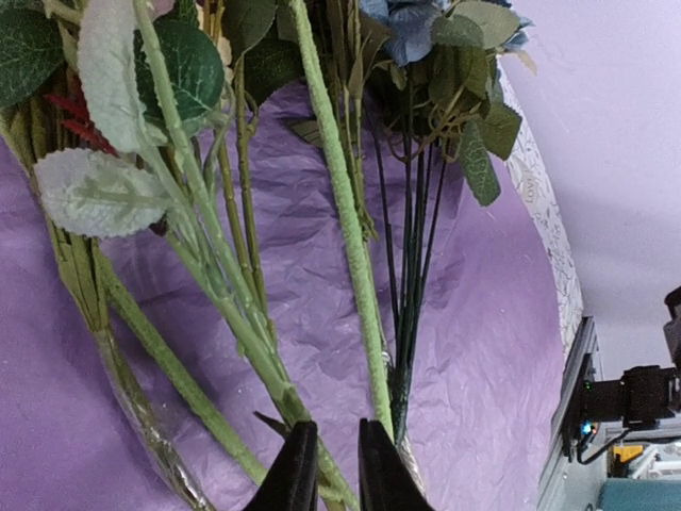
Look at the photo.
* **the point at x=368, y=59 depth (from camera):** 149 millimetres
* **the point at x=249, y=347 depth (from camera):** 92 millimetres
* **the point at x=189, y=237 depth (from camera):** 75 millimetres
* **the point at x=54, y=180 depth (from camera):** 52 millimetres
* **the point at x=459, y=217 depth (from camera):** 261 millimetres
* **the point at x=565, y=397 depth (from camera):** 385 millimetres
